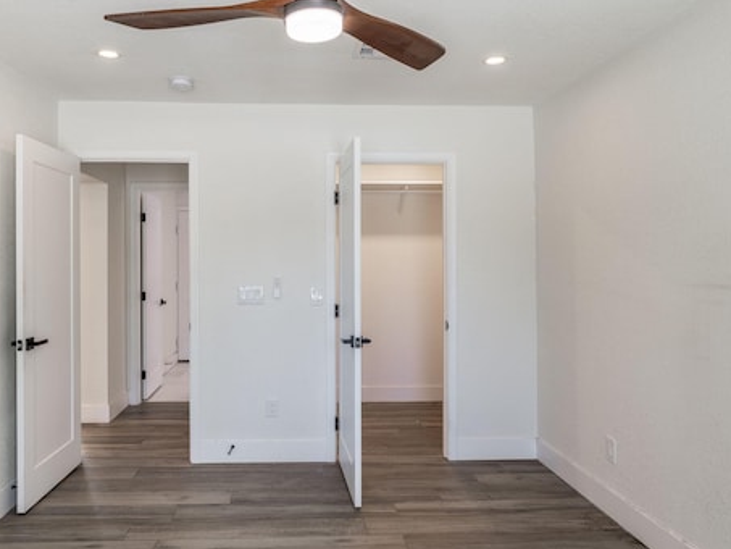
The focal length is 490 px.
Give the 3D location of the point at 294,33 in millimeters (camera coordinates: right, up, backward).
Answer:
(-208, 699, -1384)

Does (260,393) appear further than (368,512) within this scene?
Yes

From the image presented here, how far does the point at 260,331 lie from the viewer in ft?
10.6

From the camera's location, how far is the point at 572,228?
3.05m

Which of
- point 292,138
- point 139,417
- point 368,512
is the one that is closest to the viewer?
point 368,512

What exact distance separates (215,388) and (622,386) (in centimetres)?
233

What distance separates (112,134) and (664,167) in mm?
3063

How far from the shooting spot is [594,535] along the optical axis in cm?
257

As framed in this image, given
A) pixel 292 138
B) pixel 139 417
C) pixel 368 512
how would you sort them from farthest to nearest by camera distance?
1. pixel 139 417
2. pixel 292 138
3. pixel 368 512

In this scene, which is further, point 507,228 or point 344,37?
point 507,228

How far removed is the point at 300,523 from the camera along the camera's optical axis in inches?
98.9

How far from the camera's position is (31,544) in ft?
7.17

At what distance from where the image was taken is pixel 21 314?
2328 mm

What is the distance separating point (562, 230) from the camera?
10.4 ft

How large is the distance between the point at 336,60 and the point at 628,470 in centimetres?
251

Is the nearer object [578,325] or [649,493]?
[649,493]

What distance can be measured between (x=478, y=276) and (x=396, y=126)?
116cm

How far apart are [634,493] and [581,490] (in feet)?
1.50

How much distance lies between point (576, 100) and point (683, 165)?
0.92m

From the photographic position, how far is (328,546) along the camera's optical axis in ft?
7.66

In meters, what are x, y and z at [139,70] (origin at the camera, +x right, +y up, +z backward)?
(-1.23, 1.11, -2.51)

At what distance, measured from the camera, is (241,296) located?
319 centimetres

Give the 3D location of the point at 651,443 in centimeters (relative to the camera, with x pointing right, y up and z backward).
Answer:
(129, -77, -247)
